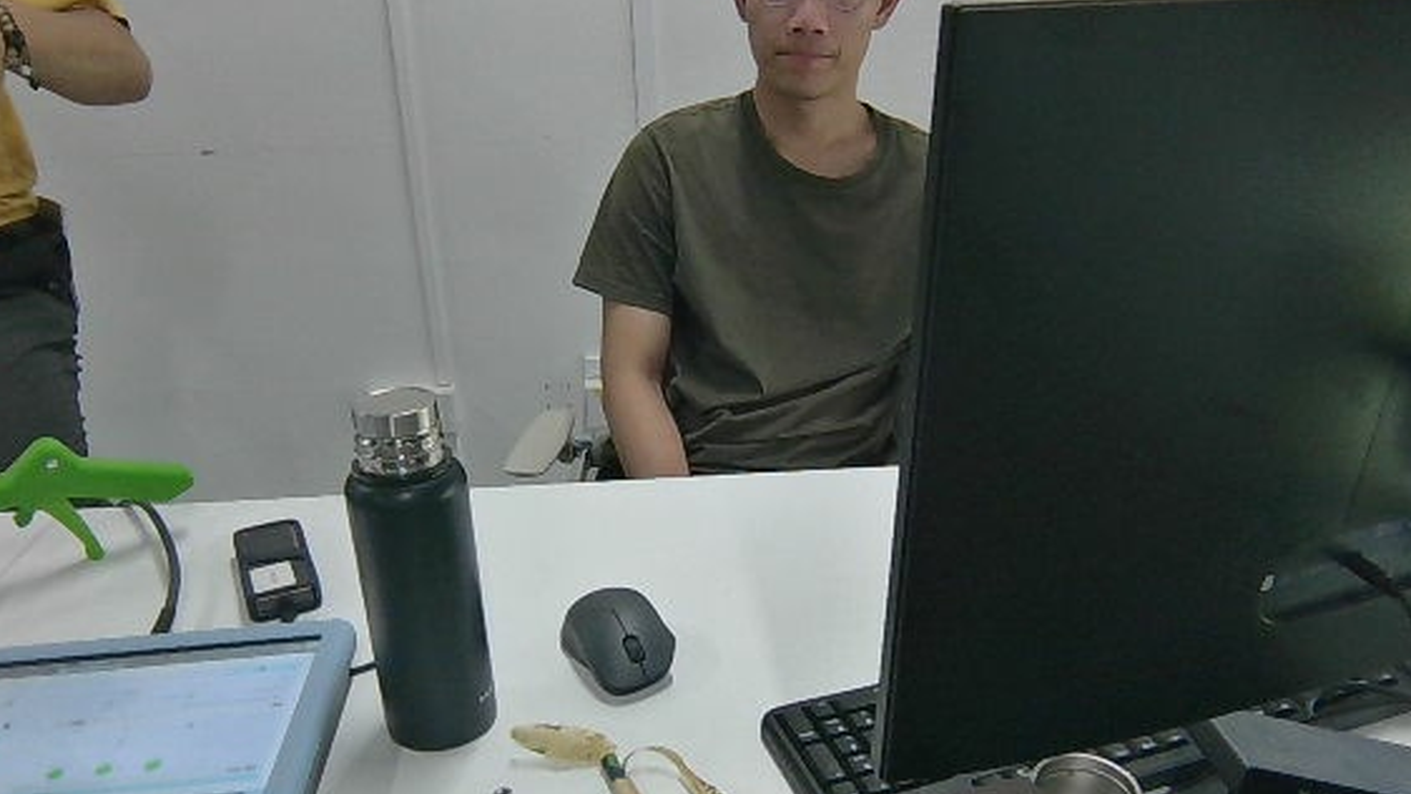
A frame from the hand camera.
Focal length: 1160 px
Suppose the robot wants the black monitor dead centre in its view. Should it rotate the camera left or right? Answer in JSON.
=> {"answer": "right"}
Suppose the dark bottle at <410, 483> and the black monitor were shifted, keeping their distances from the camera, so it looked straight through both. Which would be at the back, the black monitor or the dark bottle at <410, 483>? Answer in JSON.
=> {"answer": "the dark bottle"}
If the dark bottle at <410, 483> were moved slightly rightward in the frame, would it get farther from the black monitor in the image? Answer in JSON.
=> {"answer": "no"}
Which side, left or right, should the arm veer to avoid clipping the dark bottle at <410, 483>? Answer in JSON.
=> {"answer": "right"}
